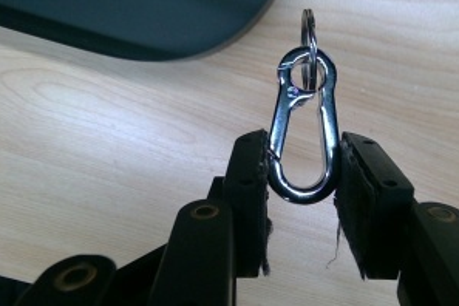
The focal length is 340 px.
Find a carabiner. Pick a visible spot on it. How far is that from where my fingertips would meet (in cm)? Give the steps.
Where the fingertips would meet: at (302, 174), depth ≈ 11.2 cm
Carabiner: at (294, 96), depth ≈ 10.0 cm
Forward = object depth - fingertip depth = 10.0 - 11.2 = -1.2 cm
Right of the fingertips ≈ -0.3 cm
Down from the fingertips ≈ -2.4 cm
Distance = √(forward² + right² + down²) = √((-1.2)² + (-0.3)² + (-2.4)²) = 2.7 cm
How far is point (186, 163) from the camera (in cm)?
21.9
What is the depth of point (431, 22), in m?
0.199
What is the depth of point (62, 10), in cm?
19.6
